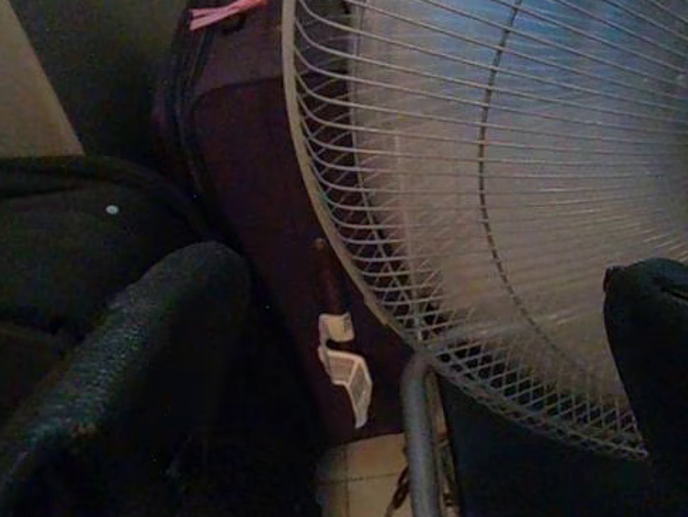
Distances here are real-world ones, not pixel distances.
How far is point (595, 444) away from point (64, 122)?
47.9 cm

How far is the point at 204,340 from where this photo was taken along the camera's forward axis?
8.4 centimetres

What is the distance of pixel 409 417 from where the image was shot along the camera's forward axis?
1.502ft

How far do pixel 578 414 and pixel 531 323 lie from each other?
68mm

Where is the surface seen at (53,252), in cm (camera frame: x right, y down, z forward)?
(-18.6, -0.4, 38.0)

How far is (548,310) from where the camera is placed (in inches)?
10.57

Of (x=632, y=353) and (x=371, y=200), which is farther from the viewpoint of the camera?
(x=371, y=200)

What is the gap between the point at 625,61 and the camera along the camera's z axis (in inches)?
7.66

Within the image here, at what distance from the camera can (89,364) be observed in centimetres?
6.6

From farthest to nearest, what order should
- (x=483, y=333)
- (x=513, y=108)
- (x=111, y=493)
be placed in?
1. (x=483, y=333)
2. (x=513, y=108)
3. (x=111, y=493)

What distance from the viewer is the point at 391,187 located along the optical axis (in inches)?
9.70

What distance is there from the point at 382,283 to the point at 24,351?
0.205m

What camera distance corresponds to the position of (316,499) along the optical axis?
2.709 feet

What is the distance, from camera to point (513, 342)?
0.948 feet

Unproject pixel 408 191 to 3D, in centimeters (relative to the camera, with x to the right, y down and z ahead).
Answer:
(2.7, -2.8, 24.1)

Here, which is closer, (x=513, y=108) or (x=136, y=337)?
(x=136, y=337)

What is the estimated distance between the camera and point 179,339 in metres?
0.075

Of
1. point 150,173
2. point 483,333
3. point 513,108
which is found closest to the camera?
point 513,108

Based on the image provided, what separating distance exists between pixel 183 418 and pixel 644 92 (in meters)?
0.197

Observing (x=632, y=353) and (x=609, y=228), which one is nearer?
(x=632, y=353)

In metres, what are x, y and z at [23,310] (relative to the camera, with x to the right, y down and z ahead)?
(-0.183, 0.030, 0.342)

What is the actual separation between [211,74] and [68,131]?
0.133 m

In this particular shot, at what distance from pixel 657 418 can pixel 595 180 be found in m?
0.164
